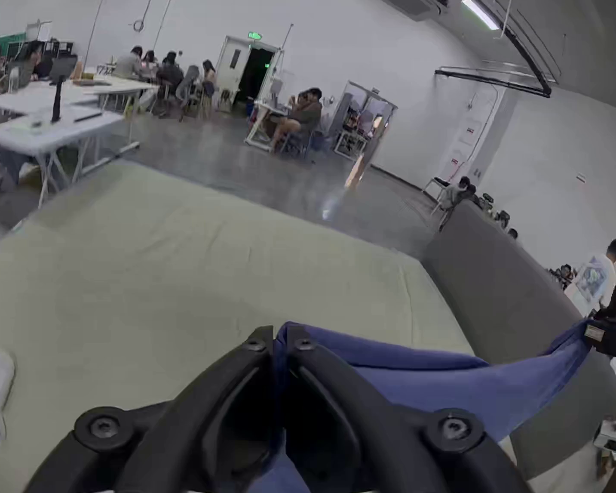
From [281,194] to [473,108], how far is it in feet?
25.25

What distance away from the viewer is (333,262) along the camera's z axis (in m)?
1.12

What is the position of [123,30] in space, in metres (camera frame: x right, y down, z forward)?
(-4.924, -5.882, 3.494)

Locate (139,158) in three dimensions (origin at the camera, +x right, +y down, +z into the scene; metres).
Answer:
(-1.739, -0.884, 2.008)

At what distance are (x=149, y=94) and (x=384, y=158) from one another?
6614mm

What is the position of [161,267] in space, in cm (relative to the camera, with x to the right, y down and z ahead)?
(-44.5, 7.4, 66.3)

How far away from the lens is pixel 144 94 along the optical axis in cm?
306.5

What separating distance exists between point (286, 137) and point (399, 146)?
4577 millimetres

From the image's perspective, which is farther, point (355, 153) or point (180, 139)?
point (355, 153)

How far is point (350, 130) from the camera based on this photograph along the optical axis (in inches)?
256.97

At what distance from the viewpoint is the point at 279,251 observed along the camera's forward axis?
3.313 ft

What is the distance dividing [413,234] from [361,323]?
3.27 meters

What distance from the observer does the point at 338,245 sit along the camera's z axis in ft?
4.17

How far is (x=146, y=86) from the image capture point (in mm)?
1721

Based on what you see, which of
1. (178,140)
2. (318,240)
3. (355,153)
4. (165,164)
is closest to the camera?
(318,240)

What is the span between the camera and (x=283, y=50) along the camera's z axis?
4937 millimetres

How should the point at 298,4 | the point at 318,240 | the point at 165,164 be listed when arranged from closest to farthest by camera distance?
the point at 318,240, the point at 165,164, the point at 298,4

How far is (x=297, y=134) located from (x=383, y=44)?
4.55 metres

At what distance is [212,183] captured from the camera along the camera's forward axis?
2.28m

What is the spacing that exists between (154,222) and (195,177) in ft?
5.42

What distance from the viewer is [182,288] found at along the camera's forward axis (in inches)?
25.63

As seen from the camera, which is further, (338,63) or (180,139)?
(338,63)

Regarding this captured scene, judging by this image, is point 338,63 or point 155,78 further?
point 338,63
